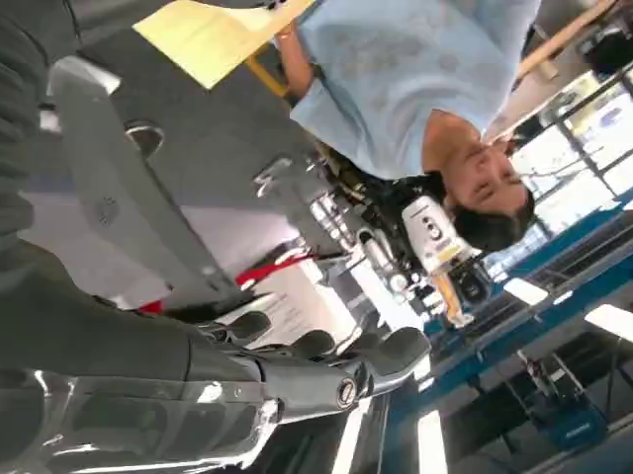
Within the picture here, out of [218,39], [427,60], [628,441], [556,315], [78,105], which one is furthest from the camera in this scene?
[556,315]

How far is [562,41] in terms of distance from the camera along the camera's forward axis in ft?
8.37

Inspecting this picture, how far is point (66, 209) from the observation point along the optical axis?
212.8 cm

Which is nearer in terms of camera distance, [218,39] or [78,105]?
[218,39]

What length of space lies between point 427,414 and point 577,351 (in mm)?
1296

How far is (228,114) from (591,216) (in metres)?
4.76

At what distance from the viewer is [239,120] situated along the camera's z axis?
2.60 meters

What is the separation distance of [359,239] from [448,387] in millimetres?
2217

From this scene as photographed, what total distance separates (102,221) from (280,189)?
8.501ft

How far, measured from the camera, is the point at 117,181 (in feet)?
4.53

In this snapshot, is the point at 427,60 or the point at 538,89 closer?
the point at 427,60

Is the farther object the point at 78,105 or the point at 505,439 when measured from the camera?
the point at 505,439

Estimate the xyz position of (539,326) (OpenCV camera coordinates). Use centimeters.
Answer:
(195.1, 78.4, 369.1)

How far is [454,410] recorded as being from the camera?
3511 mm

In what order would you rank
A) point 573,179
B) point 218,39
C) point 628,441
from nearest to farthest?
point 218,39 → point 628,441 → point 573,179

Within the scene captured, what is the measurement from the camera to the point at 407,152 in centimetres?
99.2

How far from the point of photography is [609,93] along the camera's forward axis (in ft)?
16.02

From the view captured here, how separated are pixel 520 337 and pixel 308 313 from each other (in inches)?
118.83

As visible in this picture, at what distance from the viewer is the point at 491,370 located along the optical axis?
365.2cm

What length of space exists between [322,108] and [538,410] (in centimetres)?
183.6

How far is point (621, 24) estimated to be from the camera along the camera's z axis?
2466mm

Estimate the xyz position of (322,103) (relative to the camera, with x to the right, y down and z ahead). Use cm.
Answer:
(1.6, -32.0, 102.3)

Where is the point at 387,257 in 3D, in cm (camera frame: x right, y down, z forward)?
(36.2, 10.4, 218.8)
